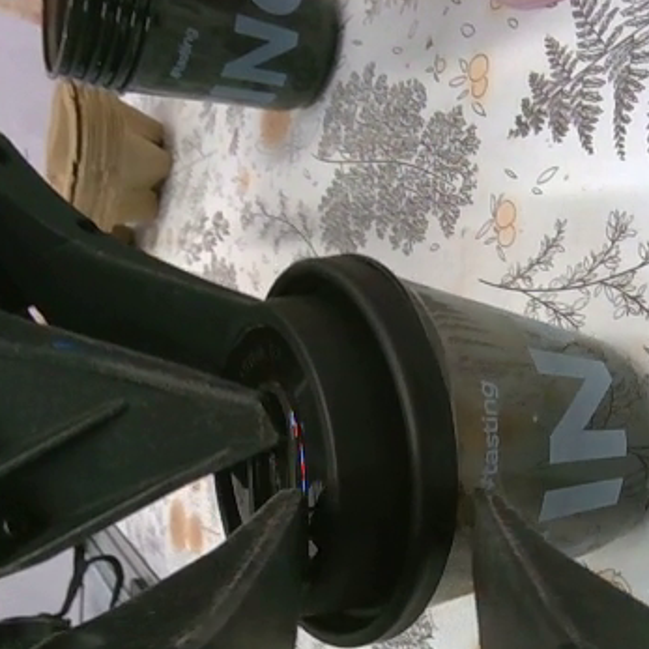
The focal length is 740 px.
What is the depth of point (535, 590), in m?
0.093
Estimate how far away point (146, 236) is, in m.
0.625
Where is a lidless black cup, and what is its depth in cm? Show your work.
Position in the image: (230, 30)
Edges: (43, 33), (339, 33)
Span in the image = 339 - 43 = 296 px
True span ≈ 13.3 cm
Depth = focal length * true span / span in the image = 740 * 13.3 / 296 = 33.2 cm
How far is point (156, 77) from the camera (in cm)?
32.2
